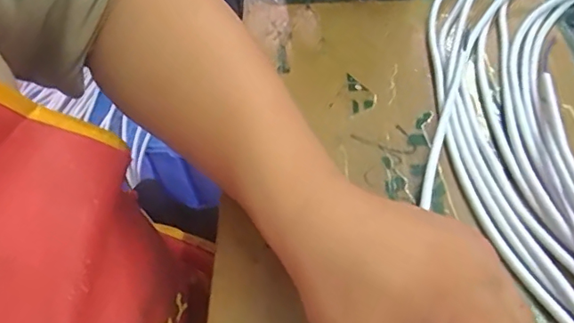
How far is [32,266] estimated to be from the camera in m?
0.237

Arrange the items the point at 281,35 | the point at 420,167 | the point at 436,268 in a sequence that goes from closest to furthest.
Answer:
1. the point at 436,268
2. the point at 420,167
3. the point at 281,35

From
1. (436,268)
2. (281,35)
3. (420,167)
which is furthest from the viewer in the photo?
(281,35)

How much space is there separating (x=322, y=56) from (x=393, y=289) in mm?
246

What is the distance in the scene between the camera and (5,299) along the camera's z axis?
227mm

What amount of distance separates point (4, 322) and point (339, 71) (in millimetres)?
268

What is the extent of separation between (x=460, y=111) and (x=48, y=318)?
273 millimetres

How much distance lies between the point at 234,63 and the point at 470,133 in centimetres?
16.7

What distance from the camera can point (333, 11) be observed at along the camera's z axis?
0.442m

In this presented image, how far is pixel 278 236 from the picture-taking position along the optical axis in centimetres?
24.1

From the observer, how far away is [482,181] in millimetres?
316

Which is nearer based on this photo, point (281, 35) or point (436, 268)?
point (436, 268)

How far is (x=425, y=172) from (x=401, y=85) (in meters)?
0.080

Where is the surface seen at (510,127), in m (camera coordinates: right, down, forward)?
(0.152, -0.023, 0.336)

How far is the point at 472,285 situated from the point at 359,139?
164 millimetres

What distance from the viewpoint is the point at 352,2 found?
1.463 feet

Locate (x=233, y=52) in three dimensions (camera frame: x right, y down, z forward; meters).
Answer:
(-0.029, -0.062, 0.287)

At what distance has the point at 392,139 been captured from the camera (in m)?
0.346

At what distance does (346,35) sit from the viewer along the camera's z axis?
1.379 ft

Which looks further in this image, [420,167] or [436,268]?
[420,167]

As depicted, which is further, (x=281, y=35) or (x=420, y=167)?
(x=281, y=35)

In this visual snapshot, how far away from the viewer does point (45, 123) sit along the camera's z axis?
0.853 ft

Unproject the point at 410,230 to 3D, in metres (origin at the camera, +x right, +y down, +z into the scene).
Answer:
(0.054, 0.029, 0.220)
